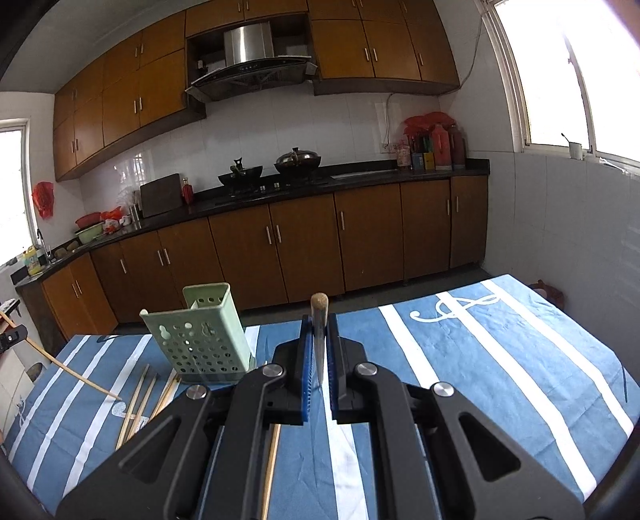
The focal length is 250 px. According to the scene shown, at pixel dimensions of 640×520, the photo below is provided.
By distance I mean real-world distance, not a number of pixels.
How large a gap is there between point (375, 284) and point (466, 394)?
4.621 feet

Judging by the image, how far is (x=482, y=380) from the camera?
256 mm

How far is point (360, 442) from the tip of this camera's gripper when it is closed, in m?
0.198

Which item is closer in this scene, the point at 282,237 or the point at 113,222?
the point at 282,237

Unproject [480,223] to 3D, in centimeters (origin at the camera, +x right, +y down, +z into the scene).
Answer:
(119.6, -27.5, 154.5)

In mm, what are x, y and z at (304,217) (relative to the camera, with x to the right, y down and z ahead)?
(-88, -247, 1423)

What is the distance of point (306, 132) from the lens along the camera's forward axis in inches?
68.99

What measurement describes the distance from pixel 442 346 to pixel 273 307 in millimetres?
1467

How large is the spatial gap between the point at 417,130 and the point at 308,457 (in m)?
2.067

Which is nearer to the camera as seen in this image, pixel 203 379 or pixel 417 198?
pixel 203 379

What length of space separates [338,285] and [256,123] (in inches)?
54.55

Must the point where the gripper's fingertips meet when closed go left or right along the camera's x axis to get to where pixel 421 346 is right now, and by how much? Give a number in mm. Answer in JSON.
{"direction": "right", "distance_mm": 161}

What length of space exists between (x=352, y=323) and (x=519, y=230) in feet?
4.978

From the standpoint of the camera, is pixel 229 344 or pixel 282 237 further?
pixel 282 237

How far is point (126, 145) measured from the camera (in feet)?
4.767

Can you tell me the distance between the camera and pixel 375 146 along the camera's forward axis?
1836mm

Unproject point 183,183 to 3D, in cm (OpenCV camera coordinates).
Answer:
(-113.1, -63.7, 176.7)

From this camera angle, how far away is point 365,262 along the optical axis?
1.572 m

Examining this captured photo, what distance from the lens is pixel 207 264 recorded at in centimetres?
145.4

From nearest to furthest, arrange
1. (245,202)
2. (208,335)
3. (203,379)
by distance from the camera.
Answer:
(208,335) < (203,379) < (245,202)

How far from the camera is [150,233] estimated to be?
132.7cm

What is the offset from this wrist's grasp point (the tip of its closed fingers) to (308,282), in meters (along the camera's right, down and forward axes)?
(-0.075, 0.108, 1.452)

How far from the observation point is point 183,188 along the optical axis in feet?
5.664

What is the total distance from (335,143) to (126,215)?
1.934m

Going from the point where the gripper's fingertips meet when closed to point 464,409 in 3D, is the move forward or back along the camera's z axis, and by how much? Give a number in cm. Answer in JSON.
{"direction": "back", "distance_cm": 7.9}

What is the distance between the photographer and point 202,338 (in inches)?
11.37

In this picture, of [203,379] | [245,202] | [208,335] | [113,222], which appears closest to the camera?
[208,335]
